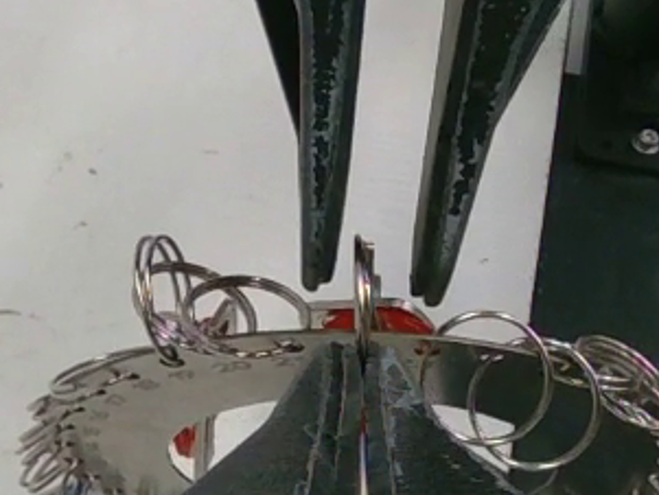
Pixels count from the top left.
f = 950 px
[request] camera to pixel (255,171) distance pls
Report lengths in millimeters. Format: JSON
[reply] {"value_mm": 471}
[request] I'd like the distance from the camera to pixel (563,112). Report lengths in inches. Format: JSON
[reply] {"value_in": 19.6}
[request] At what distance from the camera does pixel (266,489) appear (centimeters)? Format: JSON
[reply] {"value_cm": 8.8}
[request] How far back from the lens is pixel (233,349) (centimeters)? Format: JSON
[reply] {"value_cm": 16.2}
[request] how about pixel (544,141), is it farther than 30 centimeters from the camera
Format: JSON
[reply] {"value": true}
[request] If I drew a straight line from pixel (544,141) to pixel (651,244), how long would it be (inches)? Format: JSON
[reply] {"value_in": 3.0}
